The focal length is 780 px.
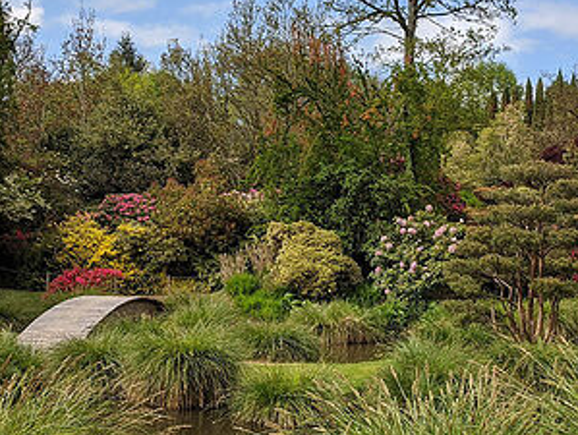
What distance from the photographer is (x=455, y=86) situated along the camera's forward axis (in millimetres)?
21571

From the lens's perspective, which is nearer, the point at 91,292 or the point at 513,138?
the point at 91,292

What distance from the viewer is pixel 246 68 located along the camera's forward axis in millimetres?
22019

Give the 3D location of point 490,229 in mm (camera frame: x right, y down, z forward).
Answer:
(2637, 151, 10015)

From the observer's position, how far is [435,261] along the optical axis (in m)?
13.8

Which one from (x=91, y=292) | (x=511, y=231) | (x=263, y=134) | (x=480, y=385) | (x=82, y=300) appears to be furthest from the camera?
(x=263, y=134)

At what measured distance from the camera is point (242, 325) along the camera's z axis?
999 cm

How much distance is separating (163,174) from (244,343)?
41.9 feet

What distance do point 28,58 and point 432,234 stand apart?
16845mm

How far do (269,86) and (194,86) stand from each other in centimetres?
399

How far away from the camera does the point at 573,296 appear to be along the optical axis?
31.8ft

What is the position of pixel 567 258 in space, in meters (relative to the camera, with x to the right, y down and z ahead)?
(3.53, 0.51, 9.64)

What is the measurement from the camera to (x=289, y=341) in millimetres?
10047

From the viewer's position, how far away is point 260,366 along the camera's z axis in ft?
27.6

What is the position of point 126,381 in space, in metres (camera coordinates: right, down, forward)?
(-1.63, 1.66, 8.05)

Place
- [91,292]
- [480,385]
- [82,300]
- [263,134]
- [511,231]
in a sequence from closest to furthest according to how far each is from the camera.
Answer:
[480,385] → [511,231] → [82,300] → [91,292] → [263,134]

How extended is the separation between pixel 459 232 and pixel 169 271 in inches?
279

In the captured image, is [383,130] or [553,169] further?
[383,130]

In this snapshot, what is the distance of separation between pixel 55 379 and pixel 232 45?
18.8m

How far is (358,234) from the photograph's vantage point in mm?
15876

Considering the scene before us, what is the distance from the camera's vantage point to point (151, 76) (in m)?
33.0

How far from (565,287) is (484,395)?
5.18 metres

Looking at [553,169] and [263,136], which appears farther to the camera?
[263,136]
